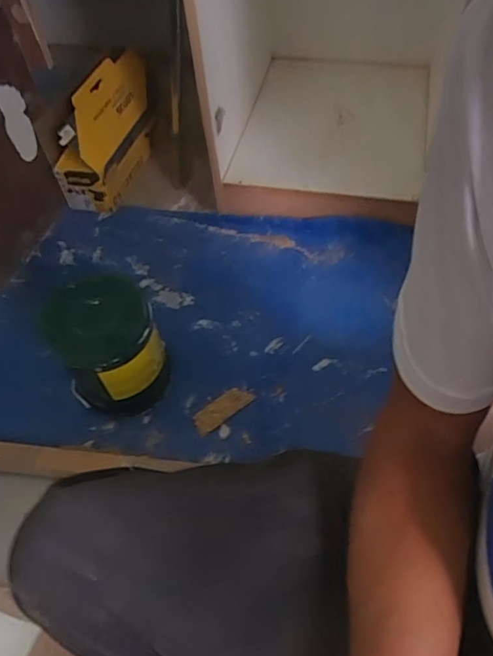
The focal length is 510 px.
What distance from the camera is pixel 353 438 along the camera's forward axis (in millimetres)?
902

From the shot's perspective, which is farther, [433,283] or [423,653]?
[423,653]

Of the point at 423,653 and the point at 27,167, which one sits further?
the point at 27,167

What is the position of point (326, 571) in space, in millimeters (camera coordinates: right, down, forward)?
(59, 179, 374)

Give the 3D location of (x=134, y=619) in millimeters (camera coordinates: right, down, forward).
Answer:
(-79, 208, 369)

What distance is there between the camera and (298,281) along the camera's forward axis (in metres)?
1.189

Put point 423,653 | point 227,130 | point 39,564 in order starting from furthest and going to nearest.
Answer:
1. point 227,130
2. point 39,564
3. point 423,653

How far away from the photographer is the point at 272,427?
0.931 metres

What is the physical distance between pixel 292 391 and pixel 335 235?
43.0cm

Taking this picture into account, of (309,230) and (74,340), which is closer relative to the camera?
(74,340)

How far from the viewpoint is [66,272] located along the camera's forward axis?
1.267 meters

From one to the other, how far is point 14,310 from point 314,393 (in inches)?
28.32

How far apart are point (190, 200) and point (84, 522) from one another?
1.163 m

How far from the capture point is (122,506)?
1.308 ft

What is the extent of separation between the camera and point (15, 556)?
1.313 ft

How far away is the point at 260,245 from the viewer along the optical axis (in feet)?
4.240

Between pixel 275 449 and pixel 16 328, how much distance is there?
0.657 m

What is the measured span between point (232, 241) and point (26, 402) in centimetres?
60.8

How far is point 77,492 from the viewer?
43.7 cm

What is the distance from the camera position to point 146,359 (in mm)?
901

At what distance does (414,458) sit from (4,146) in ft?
3.869

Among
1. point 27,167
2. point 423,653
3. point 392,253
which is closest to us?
point 423,653

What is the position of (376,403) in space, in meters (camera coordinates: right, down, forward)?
(0.243, 0.140, 0.946)
